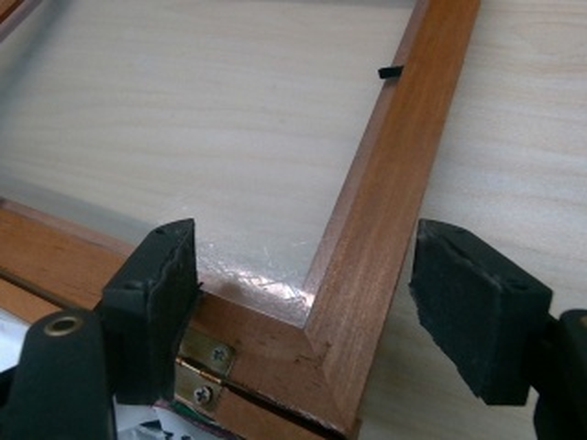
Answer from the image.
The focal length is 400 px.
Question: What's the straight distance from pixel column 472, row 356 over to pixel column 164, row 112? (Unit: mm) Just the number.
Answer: 173

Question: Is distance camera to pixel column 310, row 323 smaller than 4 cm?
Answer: No

